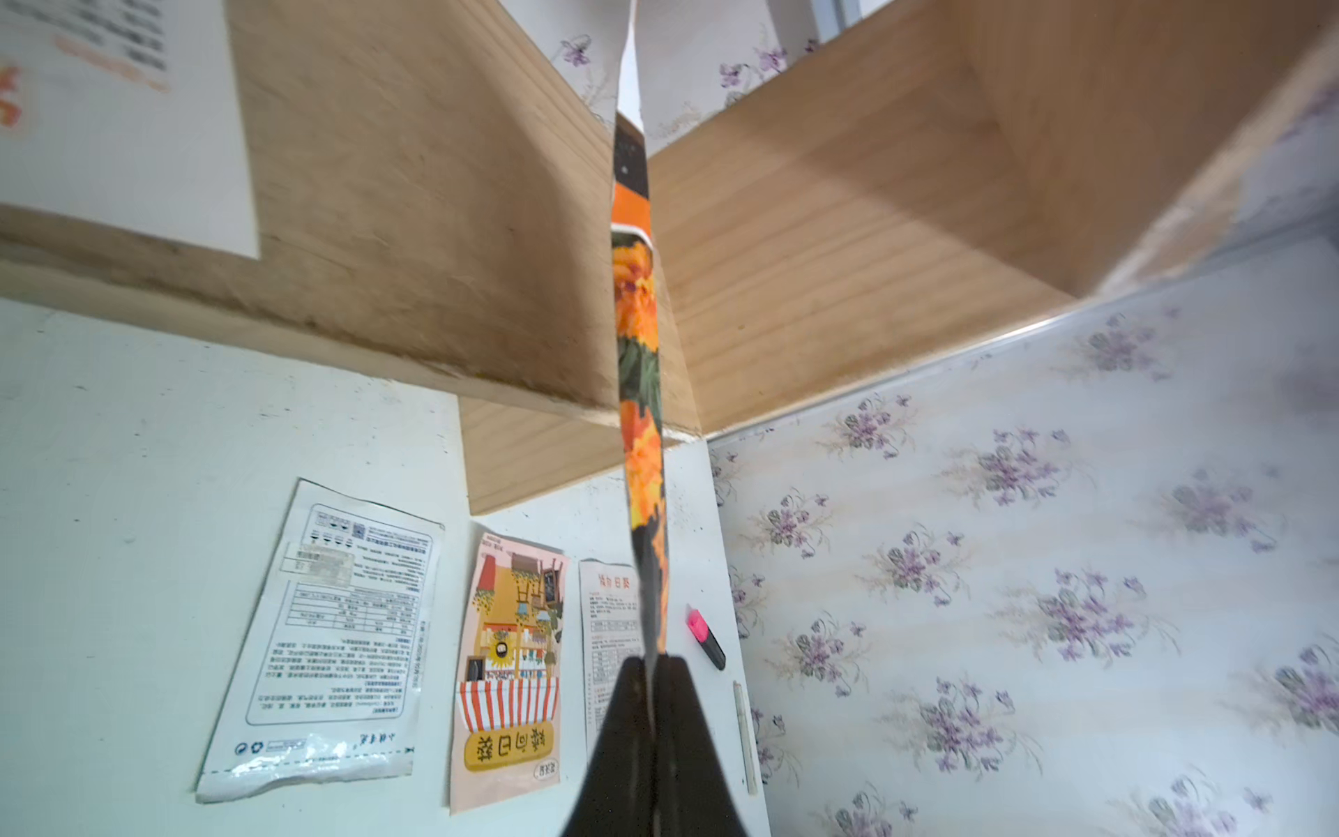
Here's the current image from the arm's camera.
the white printed packet at x=318, y=719 width estimate:
10.6 cm
the pink marker at x=699, y=629 or the white printed packet at x=318, y=719 farther away:
the pink marker
